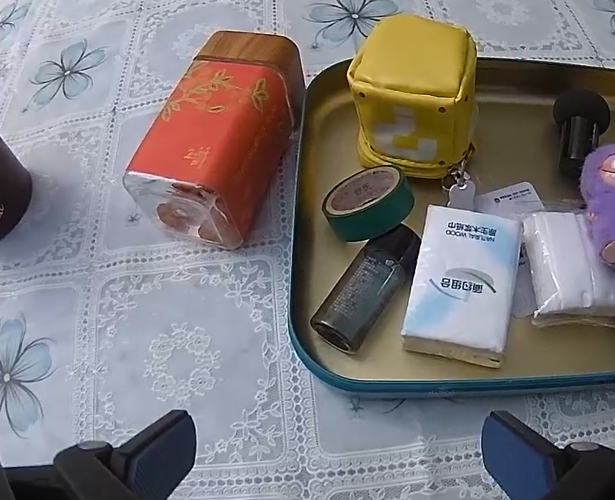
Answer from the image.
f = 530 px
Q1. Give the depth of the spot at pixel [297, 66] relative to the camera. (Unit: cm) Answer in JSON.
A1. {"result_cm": 31.6}

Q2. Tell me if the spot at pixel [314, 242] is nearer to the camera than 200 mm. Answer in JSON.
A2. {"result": false}

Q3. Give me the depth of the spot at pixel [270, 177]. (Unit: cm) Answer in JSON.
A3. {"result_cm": 31.3}

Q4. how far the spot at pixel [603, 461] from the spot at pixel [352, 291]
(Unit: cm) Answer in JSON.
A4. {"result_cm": 18.6}

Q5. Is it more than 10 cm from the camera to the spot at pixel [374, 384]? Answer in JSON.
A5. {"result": true}

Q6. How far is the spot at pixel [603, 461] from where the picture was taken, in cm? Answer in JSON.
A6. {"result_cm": 8.3}

